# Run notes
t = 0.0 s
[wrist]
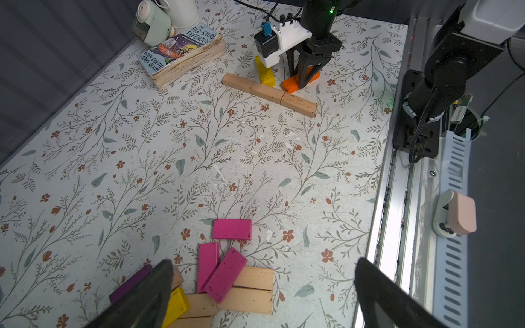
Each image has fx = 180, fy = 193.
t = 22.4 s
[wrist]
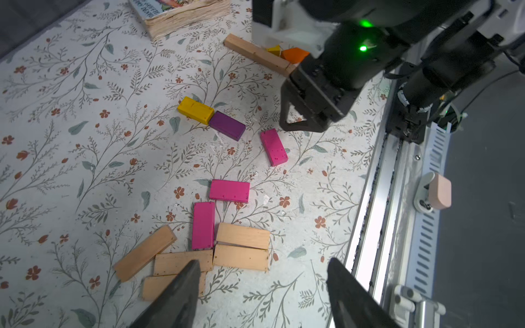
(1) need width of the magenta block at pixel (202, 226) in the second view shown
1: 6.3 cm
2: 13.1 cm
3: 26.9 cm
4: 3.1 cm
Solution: 4: 3.1 cm
